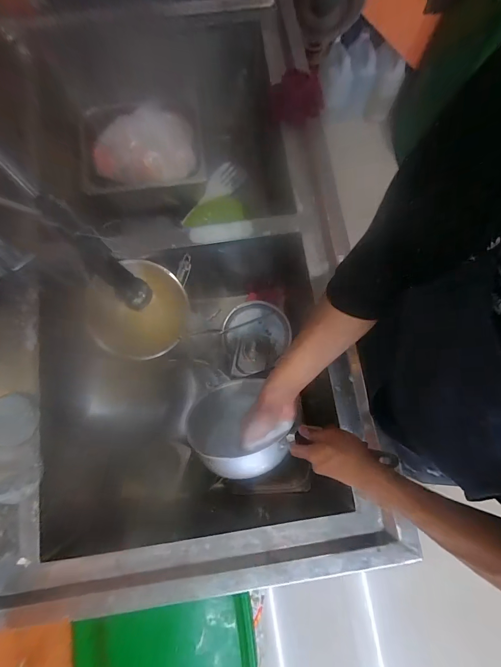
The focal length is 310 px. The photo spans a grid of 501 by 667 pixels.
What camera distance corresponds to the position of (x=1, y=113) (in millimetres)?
733

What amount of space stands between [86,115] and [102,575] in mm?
985

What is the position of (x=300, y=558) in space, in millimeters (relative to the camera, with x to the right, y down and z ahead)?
(77, 346, 473)

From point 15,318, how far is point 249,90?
0.883 m

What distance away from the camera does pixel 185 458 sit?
0.618 meters

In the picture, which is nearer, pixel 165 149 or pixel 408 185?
pixel 408 185

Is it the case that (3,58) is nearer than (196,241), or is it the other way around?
(196,241)

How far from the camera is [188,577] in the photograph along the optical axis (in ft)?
1.530

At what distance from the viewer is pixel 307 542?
0.488 meters

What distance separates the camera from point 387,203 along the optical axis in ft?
0.990

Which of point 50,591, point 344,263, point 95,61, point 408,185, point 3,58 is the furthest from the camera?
point 95,61

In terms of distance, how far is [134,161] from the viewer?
80.9 cm

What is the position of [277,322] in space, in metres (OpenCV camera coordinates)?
(0.074, -0.031, 0.848)

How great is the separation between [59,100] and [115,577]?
1.005m

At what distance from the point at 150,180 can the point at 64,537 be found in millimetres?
797

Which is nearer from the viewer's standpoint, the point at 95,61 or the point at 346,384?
the point at 346,384

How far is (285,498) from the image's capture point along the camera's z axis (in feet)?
2.021

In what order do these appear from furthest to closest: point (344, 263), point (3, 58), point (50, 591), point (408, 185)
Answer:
1. point (3, 58)
2. point (50, 591)
3. point (344, 263)
4. point (408, 185)

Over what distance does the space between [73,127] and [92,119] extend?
52 millimetres

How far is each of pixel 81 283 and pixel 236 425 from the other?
38.3 cm

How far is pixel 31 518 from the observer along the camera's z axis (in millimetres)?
495

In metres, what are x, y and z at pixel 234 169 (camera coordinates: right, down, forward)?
(-0.049, -0.517, 0.992)

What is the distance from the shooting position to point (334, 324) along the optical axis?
418mm
